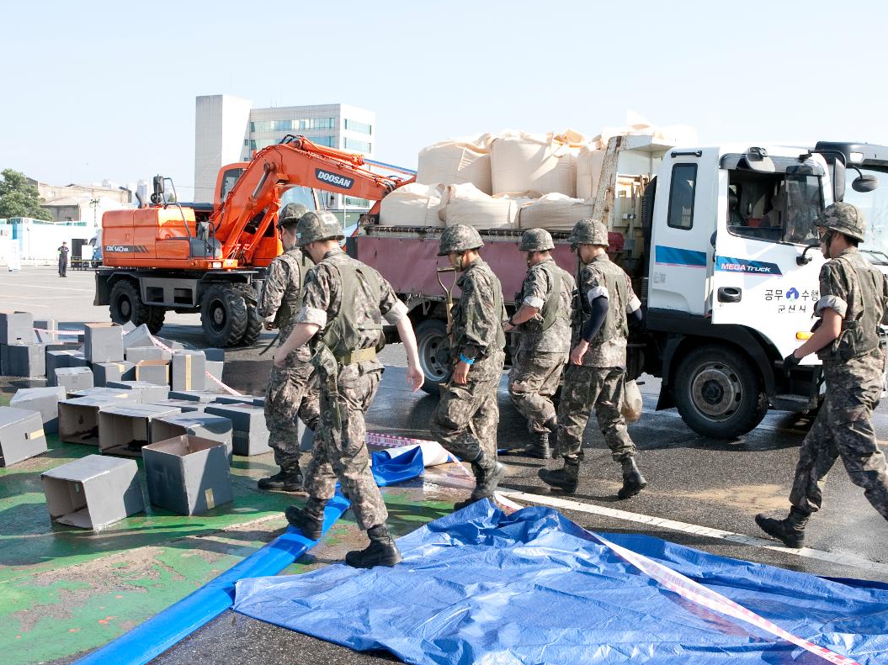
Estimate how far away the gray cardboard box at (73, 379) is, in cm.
809.4
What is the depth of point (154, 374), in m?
8.586
